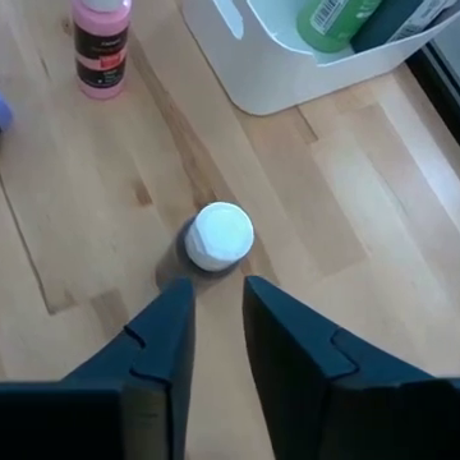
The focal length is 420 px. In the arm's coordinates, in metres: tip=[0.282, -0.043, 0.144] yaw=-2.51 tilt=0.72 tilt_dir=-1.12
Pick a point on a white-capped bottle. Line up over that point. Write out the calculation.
White-capped bottle: at (220, 237)
Spot straight below the gripper: (166, 342)
Gap right in the picture ≈ 0.012 m
Gap up in the picture ≈ 0.036 m
Picture right, in the arm's axes = (cos(yaw), sin(yaw)) = (cos(-2.51), sin(-2.51)) = (-0.807, -0.590)
Picture up, in the arm's axes = (-sin(yaw), cos(yaw)) = (0.590, -0.807)
Move = gap right × picture right + gap up × picture up = 0.012 × (-0.807, -0.590) + 0.036 × (0.590, -0.807) = (0.012, -0.036) m
Target = tip + move = (0.282, -0.043) + (0.012, -0.036) = (0.294, -0.079) m
Distance to move = √(0.012² + (-0.036)²) = 0.038 m
Lined up before moving (within 0.02 m)? 0.038 ≥ 0.02, so no
